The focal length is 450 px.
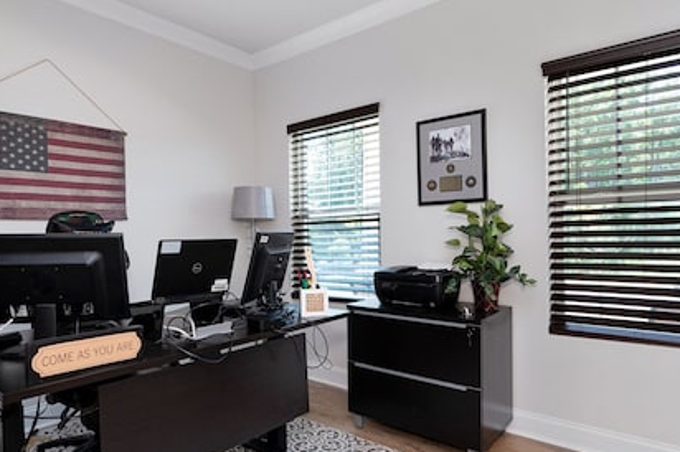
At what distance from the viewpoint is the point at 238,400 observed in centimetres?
212

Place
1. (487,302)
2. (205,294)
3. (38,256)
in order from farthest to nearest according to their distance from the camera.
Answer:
1. (487,302)
2. (205,294)
3. (38,256)

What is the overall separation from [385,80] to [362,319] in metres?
1.75

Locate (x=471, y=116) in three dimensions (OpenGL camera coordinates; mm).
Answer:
(815, 691, -2946)

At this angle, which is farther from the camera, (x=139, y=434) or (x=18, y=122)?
(x=18, y=122)

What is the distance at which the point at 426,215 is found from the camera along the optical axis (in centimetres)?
315

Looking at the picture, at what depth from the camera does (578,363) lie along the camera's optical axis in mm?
2574

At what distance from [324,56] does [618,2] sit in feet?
6.53

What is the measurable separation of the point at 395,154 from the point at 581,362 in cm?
175

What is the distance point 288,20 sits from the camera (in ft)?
11.5

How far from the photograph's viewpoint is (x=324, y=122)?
3682 mm

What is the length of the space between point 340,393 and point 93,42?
3.13 metres

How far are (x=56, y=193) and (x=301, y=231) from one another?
1.87 metres

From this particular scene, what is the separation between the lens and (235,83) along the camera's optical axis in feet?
13.3

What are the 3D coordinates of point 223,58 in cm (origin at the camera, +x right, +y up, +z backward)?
(-104, 147, -393)

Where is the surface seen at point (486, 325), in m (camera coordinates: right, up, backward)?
(0.75, -0.52, -2.39)

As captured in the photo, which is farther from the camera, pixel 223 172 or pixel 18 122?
pixel 223 172

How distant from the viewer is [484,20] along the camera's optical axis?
9.57 ft

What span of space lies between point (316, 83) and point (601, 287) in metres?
2.53

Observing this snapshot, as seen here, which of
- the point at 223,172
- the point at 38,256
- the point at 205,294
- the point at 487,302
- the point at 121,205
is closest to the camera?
the point at 38,256

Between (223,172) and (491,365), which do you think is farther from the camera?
(223,172)

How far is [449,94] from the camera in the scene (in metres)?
3.06

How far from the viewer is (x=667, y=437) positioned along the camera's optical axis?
7.65 feet
